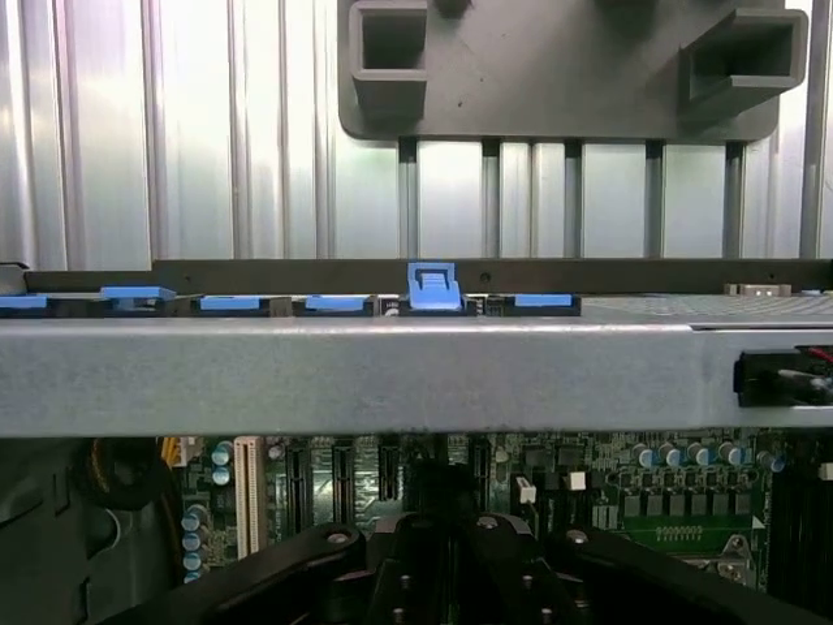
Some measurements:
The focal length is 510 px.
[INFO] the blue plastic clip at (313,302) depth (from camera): 10.0 cm
